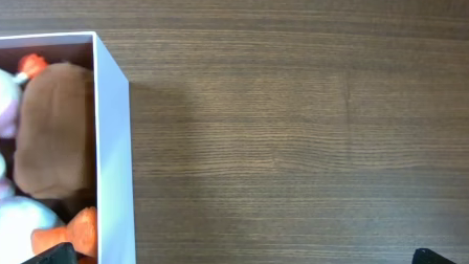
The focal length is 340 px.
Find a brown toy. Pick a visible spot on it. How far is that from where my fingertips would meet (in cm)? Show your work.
Where the fingertips would meet: at (248, 261), depth ≈ 9.5 cm
Brown toy: at (56, 153), depth ≈ 23.2 cm
Forward = object depth − fingertip depth = 23.2 − 9.5 = 13.7 cm
Right of the fingertips ≈ -13.2 cm
Down from the fingertips ≈ -2.3 cm
Distance = √(forward² + right² + down²) = √(13.7² + (-13.2)² + (-2.3)²) = 19.2 cm
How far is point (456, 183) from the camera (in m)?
0.33
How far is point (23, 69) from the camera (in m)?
0.26
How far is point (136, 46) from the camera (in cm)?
34.0
